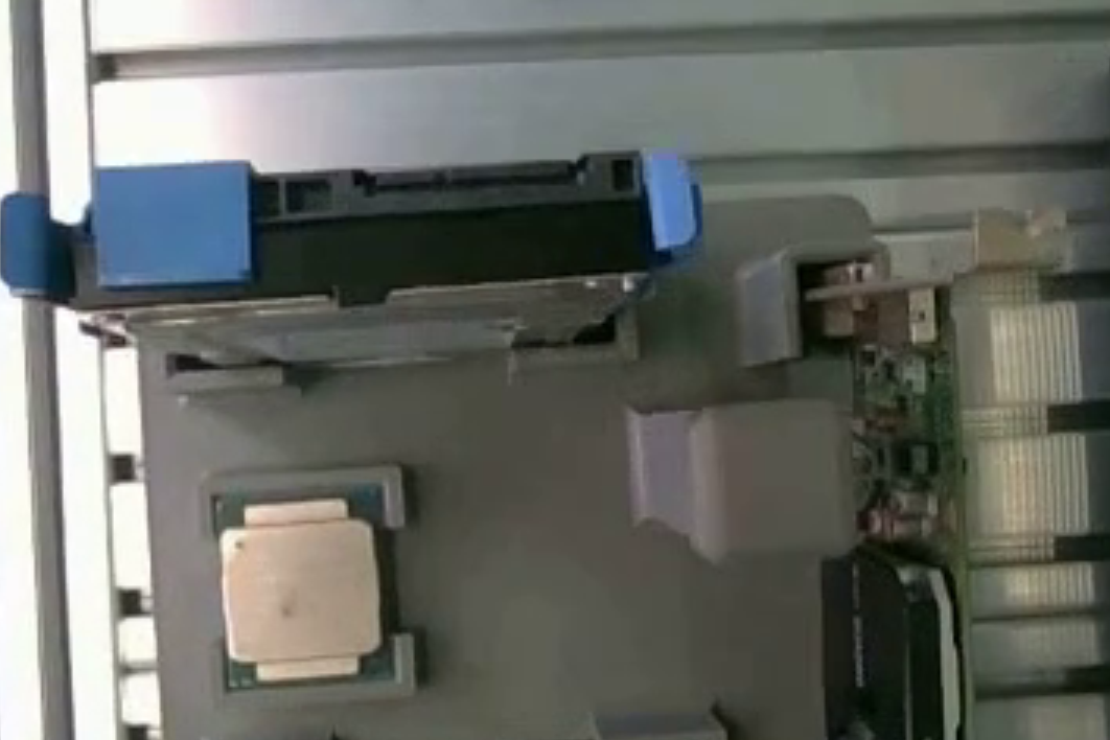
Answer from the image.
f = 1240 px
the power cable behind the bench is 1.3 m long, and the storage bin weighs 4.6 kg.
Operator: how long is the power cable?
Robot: 1.3 m
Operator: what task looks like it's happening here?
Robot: it looks like computer parts are set out for a robot to pick up or assemble.
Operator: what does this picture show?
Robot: computer parts, including a processor and a black drive-like unit with blue ends, sit in a grey holder on a metal slotted surface.
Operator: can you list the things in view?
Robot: a processor, a black unit with blue ends, a circuit board card, a grey holder, metal slotted surface
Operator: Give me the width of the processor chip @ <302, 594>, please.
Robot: roughly 4.4 centimetres
